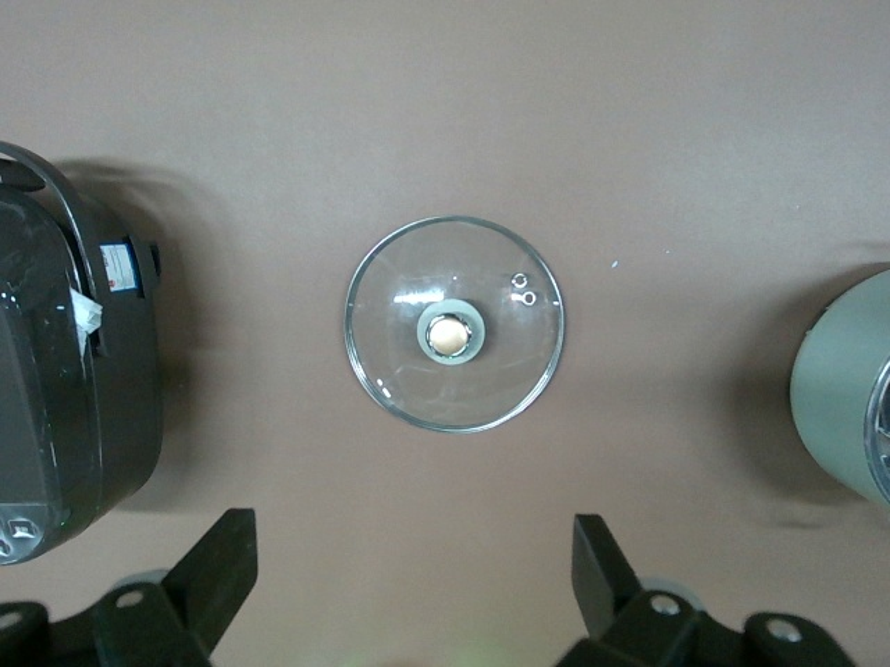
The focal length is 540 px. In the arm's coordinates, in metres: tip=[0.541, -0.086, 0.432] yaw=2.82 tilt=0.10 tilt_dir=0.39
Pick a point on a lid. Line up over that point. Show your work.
Lid: pixel (455, 316)
Where the gripper would land: (469, 341)
Error right in the image ≈ -0.014 m
Error up in the image ≈ 0.026 m
Image right, in the arm's axes = (cos(yaw), sin(yaw)) = (cos(2.82), sin(2.82)) = (-0.949, 0.316)
Image up, in the arm's axes = (-sin(yaw), cos(yaw)) = (-0.316, -0.949)
Move = error right × image right + error up × image up = -0.014 × (-0.949, 0.316) + 0.026 × (-0.316, -0.949) = (0.005, -0.029) m
New position = tip + move = (0.541, -0.086) + (0.005, -0.029) = (0.546, -0.115) m
Length of the move = √(0.005² + (-0.029)²) = 0.029 m
Lined up before the move (within 0.02 m)? 0.029 ≥ 0.02, so no
